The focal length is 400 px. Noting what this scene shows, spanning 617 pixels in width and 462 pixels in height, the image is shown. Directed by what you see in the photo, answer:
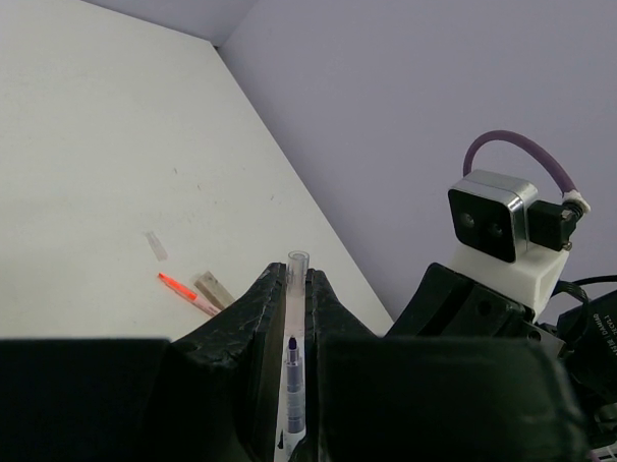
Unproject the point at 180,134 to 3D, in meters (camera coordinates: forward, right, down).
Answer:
(0.570, -0.182, -0.137)

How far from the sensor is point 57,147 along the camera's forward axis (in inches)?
16.04

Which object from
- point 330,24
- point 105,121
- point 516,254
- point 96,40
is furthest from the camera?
point 330,24

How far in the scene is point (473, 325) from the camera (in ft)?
0.676

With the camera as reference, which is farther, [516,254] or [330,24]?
[330,24]

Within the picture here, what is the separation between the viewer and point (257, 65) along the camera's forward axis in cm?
81.2

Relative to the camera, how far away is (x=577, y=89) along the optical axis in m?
0.578

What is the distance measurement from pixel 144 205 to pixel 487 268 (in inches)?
14.48

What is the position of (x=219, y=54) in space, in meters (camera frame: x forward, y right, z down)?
(0.844, -0.188, -0.374)

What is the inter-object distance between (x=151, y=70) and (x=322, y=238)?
37.9 cm

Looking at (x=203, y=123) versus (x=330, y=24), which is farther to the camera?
(x=330, y=24)

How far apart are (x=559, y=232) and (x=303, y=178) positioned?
636 millimetres

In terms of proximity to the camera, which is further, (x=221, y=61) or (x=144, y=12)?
(x=221, y=61)

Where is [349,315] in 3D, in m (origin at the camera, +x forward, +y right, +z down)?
(0.097, 0.010, 0.021)

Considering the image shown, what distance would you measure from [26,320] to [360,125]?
59.6 centimetres

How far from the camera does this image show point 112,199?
0.422 meters

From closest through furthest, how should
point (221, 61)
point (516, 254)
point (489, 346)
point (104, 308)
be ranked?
point (489, 346) < point (516, 254) < point (104, 308) < point (221, 61)

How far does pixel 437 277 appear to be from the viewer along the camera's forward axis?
0.224m

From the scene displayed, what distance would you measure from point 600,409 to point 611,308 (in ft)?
0.265

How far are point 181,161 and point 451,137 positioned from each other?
1.436 ft

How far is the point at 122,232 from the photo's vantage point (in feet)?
1.345

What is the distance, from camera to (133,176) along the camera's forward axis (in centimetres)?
46.2

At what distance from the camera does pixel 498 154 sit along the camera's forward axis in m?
0.645
